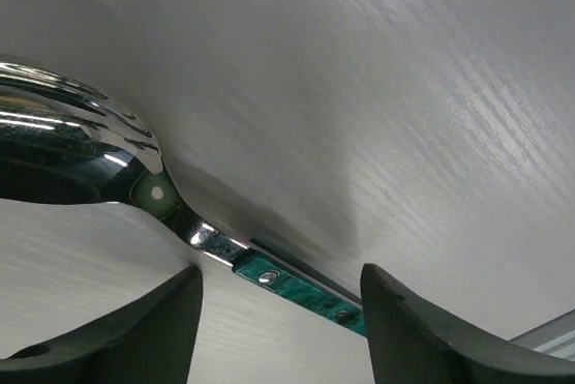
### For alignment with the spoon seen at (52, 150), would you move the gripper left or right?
Left for the spoon seen at (52, 150).

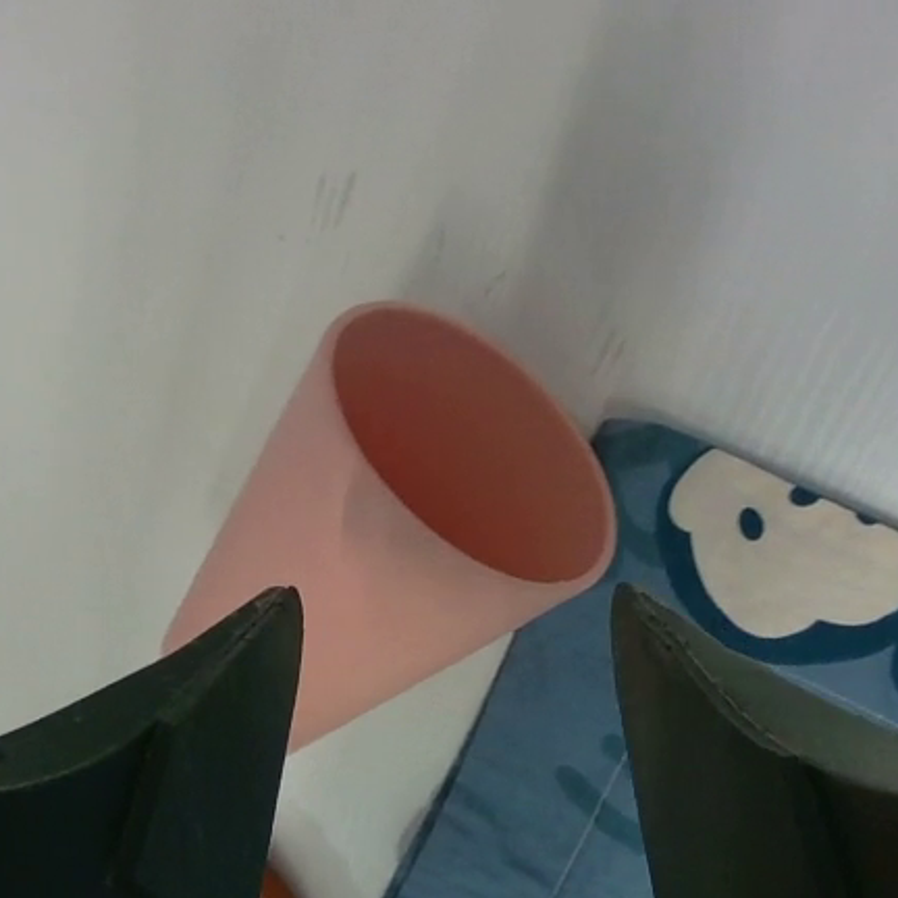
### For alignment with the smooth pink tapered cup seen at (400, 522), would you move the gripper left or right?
Left for the smooth pink tapered cup seen at (400, 522).

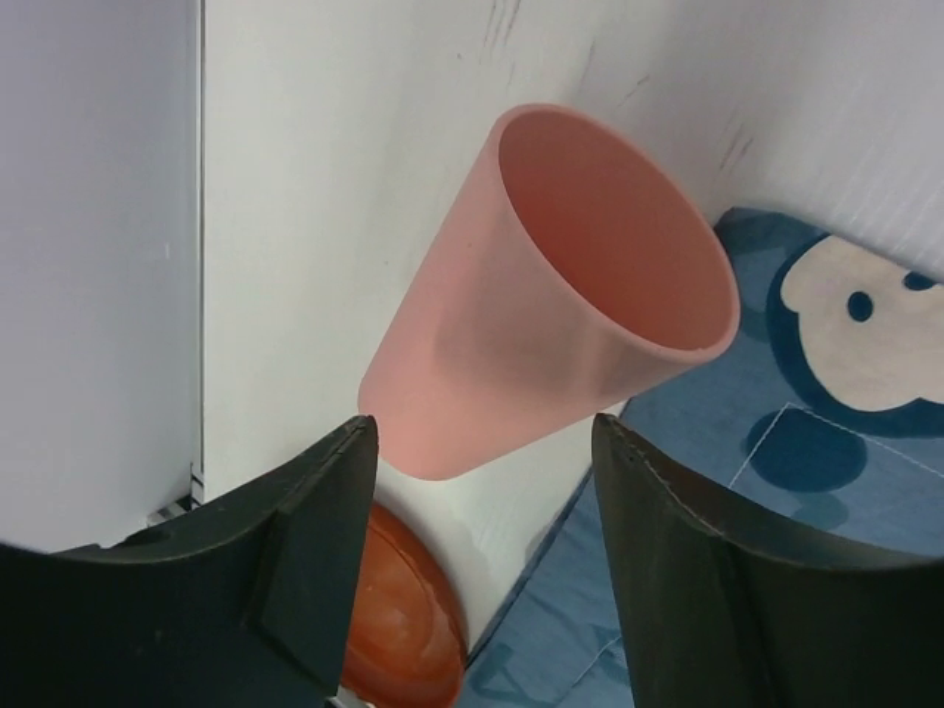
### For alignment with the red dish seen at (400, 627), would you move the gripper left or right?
Left for the red dish seen at (400, 627).

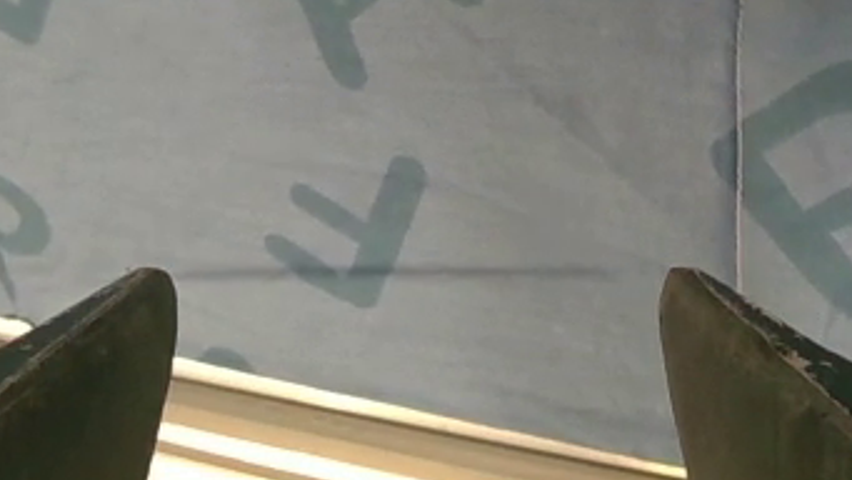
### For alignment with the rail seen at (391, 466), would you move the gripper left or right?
Left for the rail seen at (391, 466).

